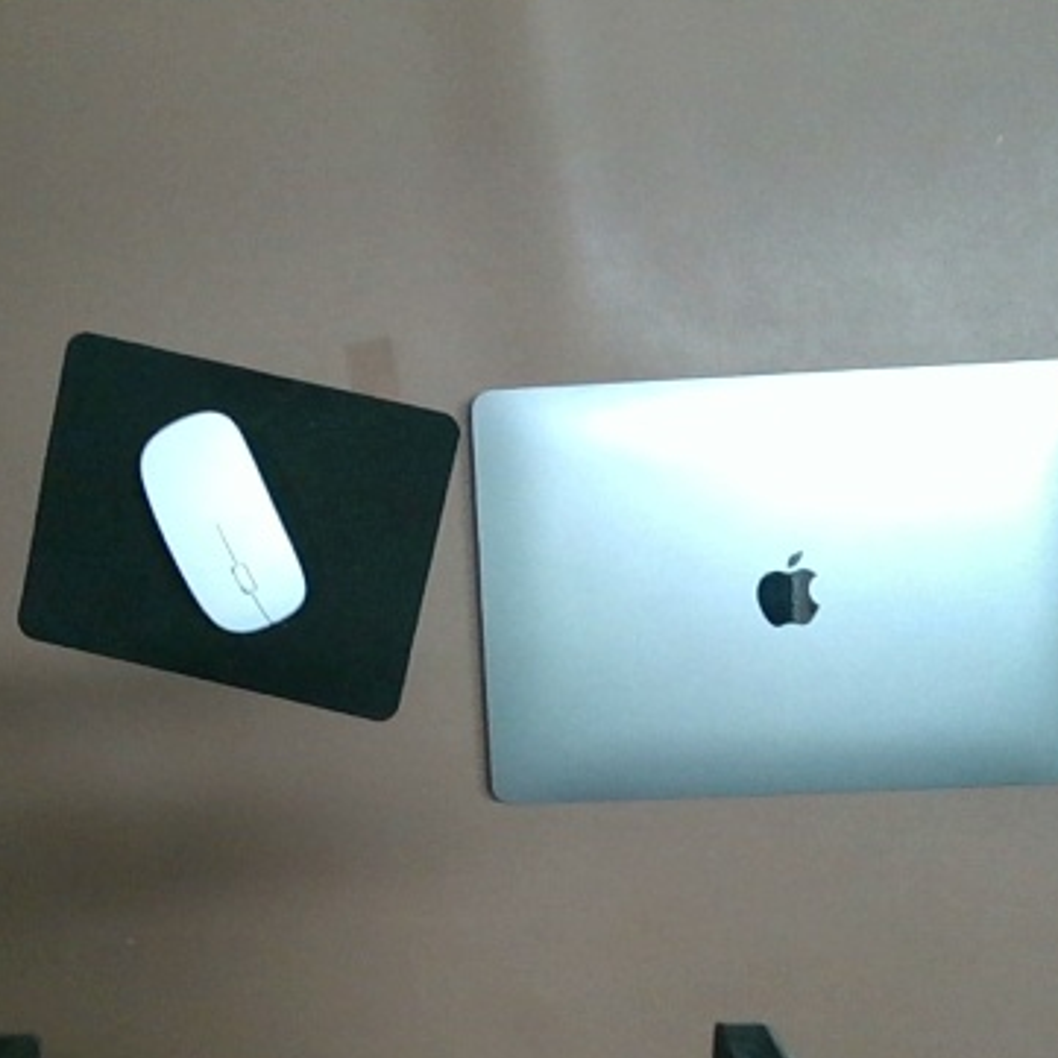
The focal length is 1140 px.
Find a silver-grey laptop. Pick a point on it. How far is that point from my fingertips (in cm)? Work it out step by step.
Where the fingertips would meet: pixel (383, 1054), depth ≈ 16.4 cm
Silver-grey laptop: pixel (792, 581), depth ≈ 56.7 cm
Ahead = object depth - fingertip depth = 56.7 - 16.4 = 40.3 cm
Right of the fingertips ≈ 17.9 cm
Down from the fingertips ≈ -8.4 cm
Total distance = √(ahead² + right² + down²) = √(40.3² + 17.9² + (-8.4)²) = 44.9 cm
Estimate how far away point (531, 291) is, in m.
0.564
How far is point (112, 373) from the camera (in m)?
0.580
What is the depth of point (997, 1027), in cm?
59.8
